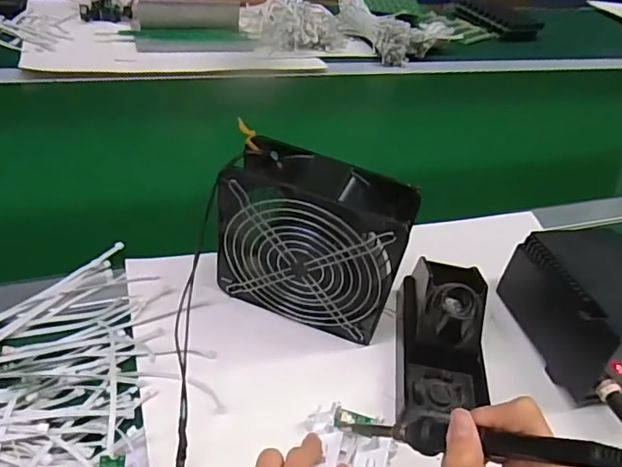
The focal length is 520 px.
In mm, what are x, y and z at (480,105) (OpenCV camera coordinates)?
(512, -387, 1562)

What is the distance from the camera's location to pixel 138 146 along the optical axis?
4.139ft

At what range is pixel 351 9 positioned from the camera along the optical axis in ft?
3.198

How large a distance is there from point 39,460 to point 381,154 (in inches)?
59.13

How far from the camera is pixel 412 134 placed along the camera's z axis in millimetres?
1669

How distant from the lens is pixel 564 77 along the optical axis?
1.411 m

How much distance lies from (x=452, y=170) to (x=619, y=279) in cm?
131.0

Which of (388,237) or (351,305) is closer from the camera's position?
(388,237)

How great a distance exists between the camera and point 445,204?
69.55 inches

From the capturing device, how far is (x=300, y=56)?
0.901 meters

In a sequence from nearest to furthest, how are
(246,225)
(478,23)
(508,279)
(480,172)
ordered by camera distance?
(246,225), (508,279), (478,23), (480,172)

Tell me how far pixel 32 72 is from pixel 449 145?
124.9 cm

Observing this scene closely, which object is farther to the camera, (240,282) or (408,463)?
(240,282)

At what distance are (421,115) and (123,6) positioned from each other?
989mm

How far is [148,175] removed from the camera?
51.52 inches

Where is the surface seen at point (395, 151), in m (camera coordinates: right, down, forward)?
(0.279, -0.273, 1.712)

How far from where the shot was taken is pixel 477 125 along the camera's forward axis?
159.7cm

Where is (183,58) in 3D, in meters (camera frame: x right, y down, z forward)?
(-0.210, -0.289, 0.855)

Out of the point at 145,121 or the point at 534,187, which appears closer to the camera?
the point at 145,121

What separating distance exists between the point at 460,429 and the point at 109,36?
2.684ft

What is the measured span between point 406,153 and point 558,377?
1315mm

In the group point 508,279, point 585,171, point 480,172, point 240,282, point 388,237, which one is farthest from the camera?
point 480,172

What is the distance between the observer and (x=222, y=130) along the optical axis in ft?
4.324
